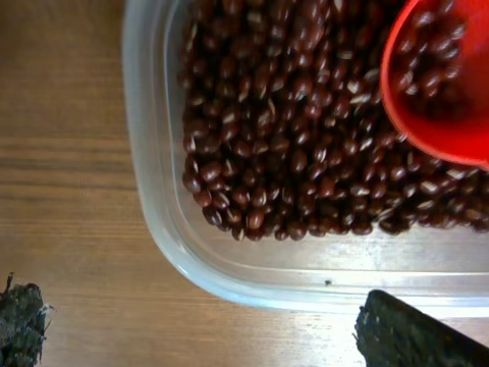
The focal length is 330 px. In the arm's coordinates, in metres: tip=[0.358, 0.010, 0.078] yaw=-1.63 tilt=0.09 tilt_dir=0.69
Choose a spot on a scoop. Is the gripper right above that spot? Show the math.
Scoop: at (486, 139)
Going straight down, the gripper lands at: (207, 279)
Error right in the picture ≈ 0.085 m
Error up in the picture ≈ 0.043 m
Picture right, in the arm's axes = (cos(yaw), sin(yaw)) = (cos(-1.63), sin(-1.63)) = (-0.059, -0.998)
Picture up, in the arm's axes = (-sin(yaw), cos(yaw)) = (0.998, -0.059)
Move = error right × picture right + error up × picture up = 0.085 × (-0.059, -0.998) + 0.043 × (0.998, -0.059) = (0.038, -0.087) m
New position = tip + move = (0.358, 0.010) + (0.038, -0.087) = (0.396, -0.077) m
Distance to move = √(0.038² + (-0.087)²) = 0.095 m
Lined up (within 0.02 m)? 0.095 ≥ 0.02, so no
